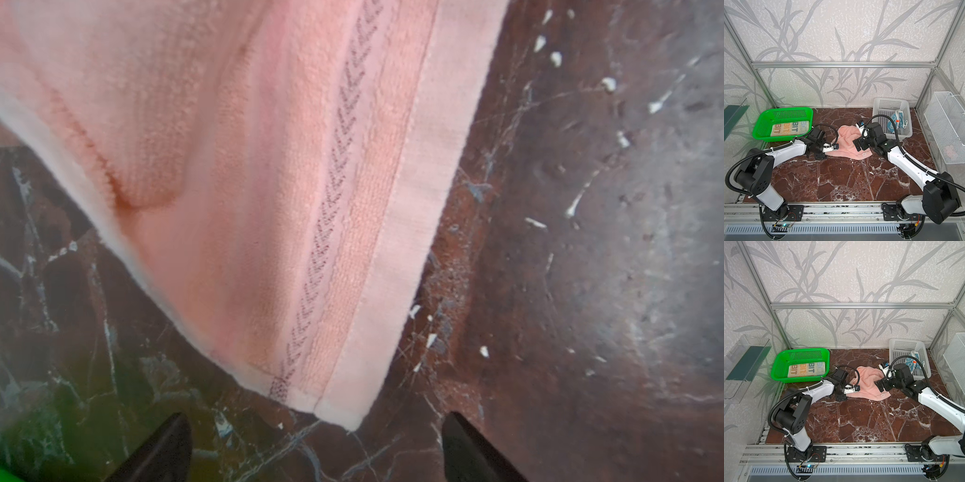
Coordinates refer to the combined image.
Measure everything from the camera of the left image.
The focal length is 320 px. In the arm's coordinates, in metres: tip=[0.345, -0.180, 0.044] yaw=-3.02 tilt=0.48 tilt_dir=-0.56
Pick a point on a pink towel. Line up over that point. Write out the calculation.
Pink towel: at (234, 167)
Spot straight below the gripper: (344, 378)
Offset right in the picture ≈ -0.042 m
Offset up in the picture ≈ 0.076 m
Picture right, in the arm's axes = (cos(yaw), sin(yaw)) = (cos(-3.02), sin(-3.02)) = (-0.993, -0.121)
Picture up, in the arm's axes = (-sin(yaw), cos(yaw)) = (0.121, -0.993)
Move = offset right × picture right + offset up × picture up = -0.042 × (-0.993, -0.121) + 0.076 × (0.121, -0.993) = (0.051, -0.070) m
New position = tip + move = (0.345, -0.180) + (0.051, -0.070) = (0.396, -0.250) m
Distance to move = √(0.051² + (-0.070)²) = 0.087 m
Already lined up (within 0.02 m)? 0.087 ≥ 0.02, so no
